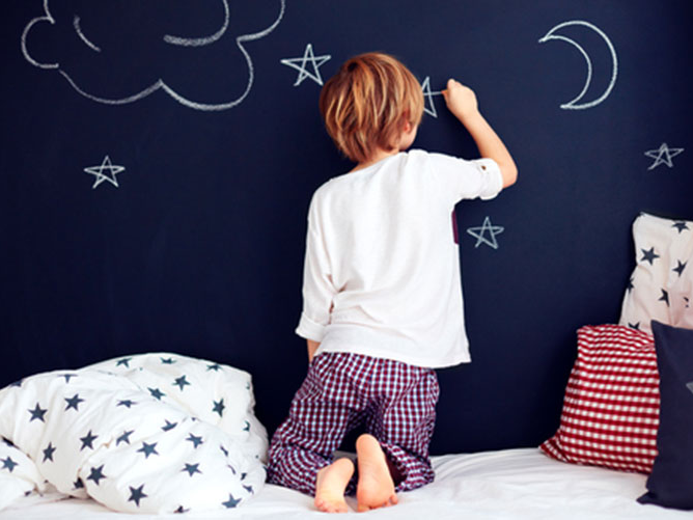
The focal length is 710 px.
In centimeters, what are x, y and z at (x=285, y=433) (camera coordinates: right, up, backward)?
(-14, -39, -161)

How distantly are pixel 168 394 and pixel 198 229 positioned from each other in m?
0.45

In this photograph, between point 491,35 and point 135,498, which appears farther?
point 491,35

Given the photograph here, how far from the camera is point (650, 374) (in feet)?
4.94

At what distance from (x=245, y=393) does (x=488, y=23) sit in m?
1.11

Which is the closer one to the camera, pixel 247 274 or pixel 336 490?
pixel 336 490

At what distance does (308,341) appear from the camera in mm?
1705

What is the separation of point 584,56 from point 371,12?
0.54 metres

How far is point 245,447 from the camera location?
1699mm

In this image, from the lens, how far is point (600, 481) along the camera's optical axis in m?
1.45

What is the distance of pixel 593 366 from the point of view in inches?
63.4

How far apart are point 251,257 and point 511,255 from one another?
0.68 m

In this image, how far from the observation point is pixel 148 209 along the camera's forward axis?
1.93 metres

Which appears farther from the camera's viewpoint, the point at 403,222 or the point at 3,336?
the point at 3,336

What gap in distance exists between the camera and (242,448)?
1.65 metres

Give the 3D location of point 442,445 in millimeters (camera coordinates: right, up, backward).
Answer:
(248, -480, -1842)

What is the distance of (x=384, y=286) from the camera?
5.19 feet

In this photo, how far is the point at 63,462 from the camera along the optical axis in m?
1.45

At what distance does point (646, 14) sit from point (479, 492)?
1.20 metres

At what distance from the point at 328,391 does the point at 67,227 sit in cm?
91

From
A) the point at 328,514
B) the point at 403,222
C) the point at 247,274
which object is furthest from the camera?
the point at 247,274

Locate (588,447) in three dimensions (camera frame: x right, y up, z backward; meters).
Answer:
(0.53, -0.41, -1.55)

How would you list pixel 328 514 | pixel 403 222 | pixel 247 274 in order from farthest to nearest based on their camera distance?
pixel 247 274 → pixel 403 222 → pixel 328 514
